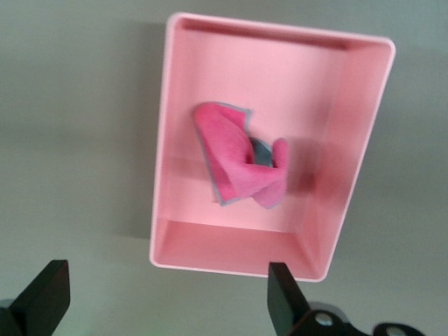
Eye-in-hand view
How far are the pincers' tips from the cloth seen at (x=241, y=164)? It's 13.0 in.
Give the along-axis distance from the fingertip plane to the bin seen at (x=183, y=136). Roughly 13.4 in ahead of the tips.
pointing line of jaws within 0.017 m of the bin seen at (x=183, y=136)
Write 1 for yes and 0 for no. 0
